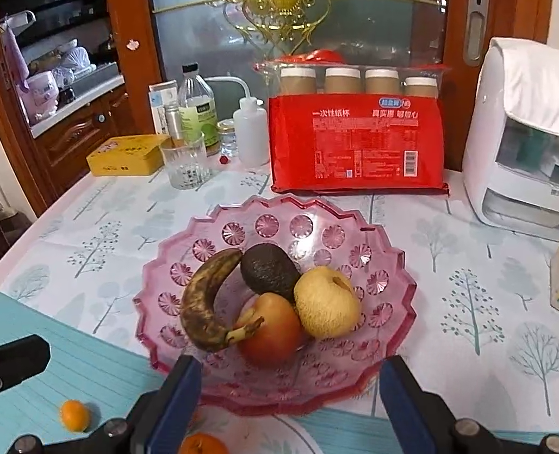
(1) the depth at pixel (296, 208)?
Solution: 41.5cm
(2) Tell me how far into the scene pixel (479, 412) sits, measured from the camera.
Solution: 24.7cm
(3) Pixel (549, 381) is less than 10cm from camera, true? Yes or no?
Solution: no
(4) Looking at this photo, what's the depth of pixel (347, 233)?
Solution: 38.6cm
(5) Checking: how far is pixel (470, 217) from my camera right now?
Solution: 48.0cm
